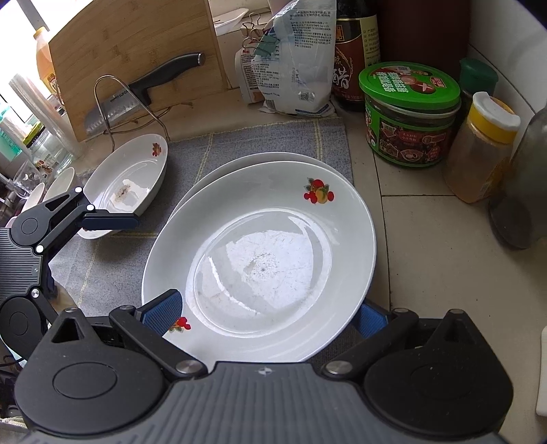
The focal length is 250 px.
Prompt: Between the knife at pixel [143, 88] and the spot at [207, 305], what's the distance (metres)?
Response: About 0.31 m

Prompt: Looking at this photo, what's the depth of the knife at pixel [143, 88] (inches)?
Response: About 11 in

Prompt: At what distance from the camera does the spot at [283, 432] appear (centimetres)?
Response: About 4 cm

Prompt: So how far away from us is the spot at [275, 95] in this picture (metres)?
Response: About 0.29 m

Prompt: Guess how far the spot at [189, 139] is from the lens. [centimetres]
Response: About 34 cm

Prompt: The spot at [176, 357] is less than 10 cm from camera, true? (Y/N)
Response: Y

